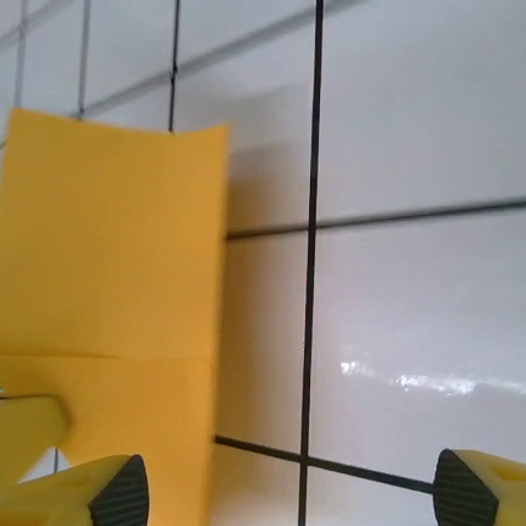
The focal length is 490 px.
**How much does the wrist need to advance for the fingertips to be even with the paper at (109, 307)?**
Approximately 4.1 inches

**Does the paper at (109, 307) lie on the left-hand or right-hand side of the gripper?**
Left

